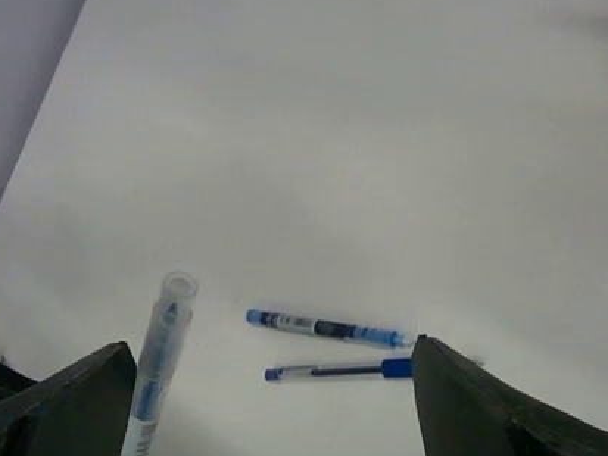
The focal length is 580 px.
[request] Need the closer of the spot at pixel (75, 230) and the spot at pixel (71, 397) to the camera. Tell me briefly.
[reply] Closer: the spot at pixel (71, 397)
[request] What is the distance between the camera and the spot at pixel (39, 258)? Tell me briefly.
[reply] The camera is 23.1 in from the spot at pixel (39, 258).
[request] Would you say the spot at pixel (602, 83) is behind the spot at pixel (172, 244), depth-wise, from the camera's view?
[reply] nope
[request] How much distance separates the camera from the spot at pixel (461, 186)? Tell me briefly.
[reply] The spot at pixel (461, 186) sits about 12.4 in away.
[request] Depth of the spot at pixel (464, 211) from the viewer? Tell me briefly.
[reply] I'd estimate 12.2 in.
